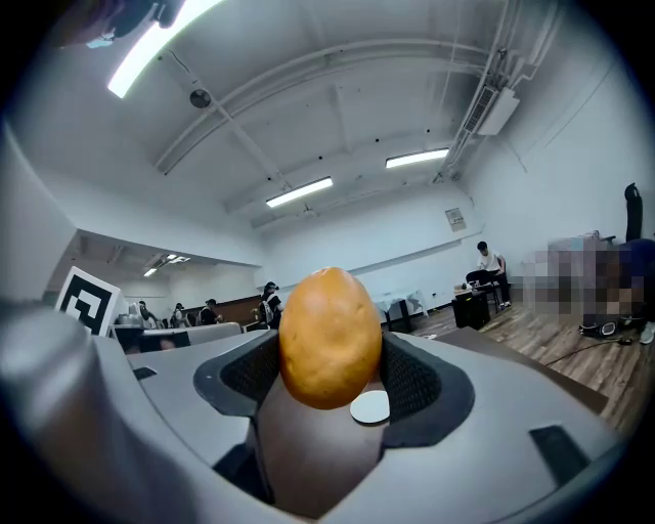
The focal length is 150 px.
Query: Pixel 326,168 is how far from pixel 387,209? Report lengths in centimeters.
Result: Approximately 187 centimeters
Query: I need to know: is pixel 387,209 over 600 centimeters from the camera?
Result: No
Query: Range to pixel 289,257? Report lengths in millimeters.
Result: Approximately 4330 millimeters
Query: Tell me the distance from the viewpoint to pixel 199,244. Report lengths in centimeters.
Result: Approximately 242 centimeters
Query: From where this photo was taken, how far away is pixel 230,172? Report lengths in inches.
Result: Approximately 98 inches
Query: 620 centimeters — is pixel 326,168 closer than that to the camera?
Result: Yes
